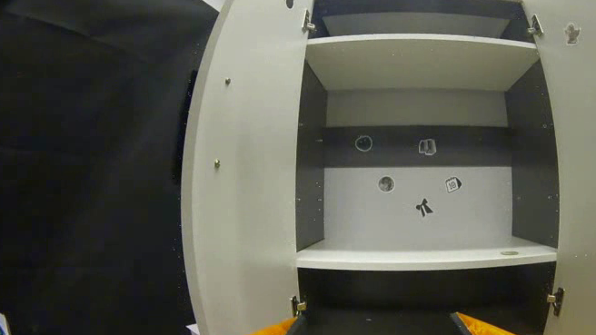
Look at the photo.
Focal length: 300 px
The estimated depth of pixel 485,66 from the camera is 48.0 cm.
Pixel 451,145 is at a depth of 61.6 cm.
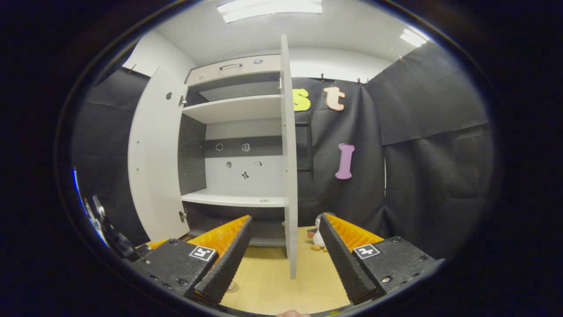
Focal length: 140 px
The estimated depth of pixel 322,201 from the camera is 100.9 cm.
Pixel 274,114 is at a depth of 68.2 cm.
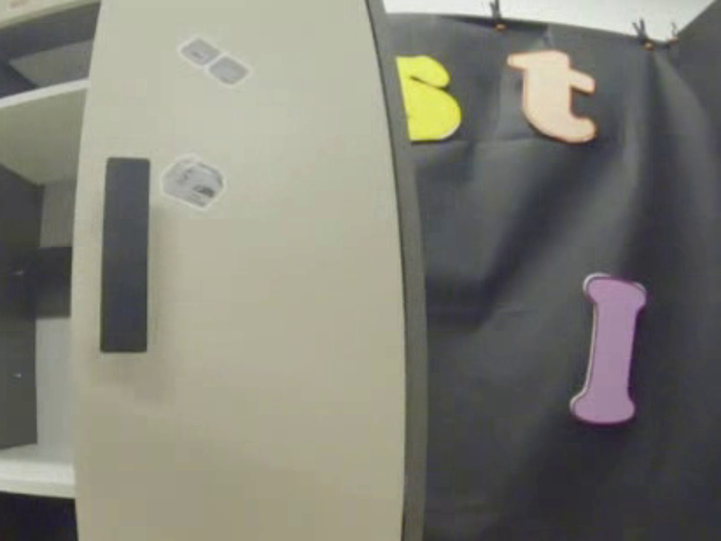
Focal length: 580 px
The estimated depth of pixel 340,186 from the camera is 45.5 cm.
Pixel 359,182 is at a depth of 46.1 cm.
